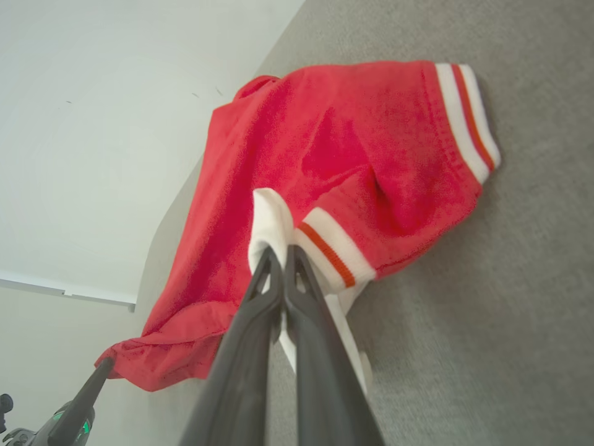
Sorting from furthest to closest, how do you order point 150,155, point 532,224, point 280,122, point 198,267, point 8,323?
1. point 8,323
2. point 150,155
3. point 198,267
4. point 280,122
5. point 532,224

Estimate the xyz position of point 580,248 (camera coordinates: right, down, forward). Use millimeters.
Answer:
(87, 8, 91)

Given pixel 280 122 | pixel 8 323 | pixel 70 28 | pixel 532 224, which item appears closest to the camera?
pixel 532 224

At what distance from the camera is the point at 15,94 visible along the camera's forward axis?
1.945 ft

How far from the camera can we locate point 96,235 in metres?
0.934

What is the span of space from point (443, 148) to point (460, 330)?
75 mm

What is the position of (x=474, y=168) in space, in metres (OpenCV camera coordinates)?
(0.069, -0.021, 0.121)

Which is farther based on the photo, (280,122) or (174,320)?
(174,320)

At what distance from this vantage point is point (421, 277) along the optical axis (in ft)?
0.433

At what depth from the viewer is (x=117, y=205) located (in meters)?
0.839

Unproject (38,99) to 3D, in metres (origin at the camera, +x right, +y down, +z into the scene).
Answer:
(-0.508, -0.244, 0.604)

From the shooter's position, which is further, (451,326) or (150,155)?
(150,155)

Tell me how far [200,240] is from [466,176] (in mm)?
206

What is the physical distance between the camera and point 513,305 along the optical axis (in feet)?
0.333

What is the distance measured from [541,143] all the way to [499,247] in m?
0.039

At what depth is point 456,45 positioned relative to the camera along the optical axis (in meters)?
0.148

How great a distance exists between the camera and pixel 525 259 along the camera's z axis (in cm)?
10.2

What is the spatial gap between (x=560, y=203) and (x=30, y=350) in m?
1.369

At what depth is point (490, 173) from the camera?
120mm

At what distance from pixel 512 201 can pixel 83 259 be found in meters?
1.207

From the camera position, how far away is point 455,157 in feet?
0.419

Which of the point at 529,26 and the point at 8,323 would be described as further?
the point at 8,323

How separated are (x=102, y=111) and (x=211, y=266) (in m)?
0.543
